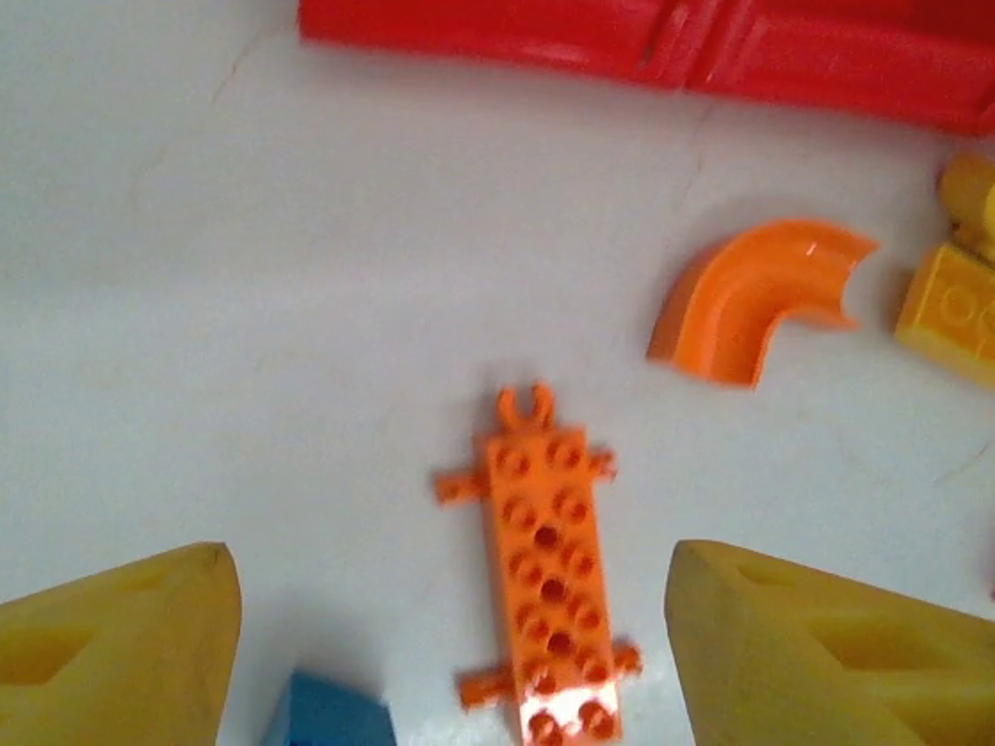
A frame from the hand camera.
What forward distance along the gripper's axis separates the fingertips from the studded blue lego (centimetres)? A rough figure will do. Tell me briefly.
6 cm in the pointing direction.

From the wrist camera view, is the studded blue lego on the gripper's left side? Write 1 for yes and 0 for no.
1

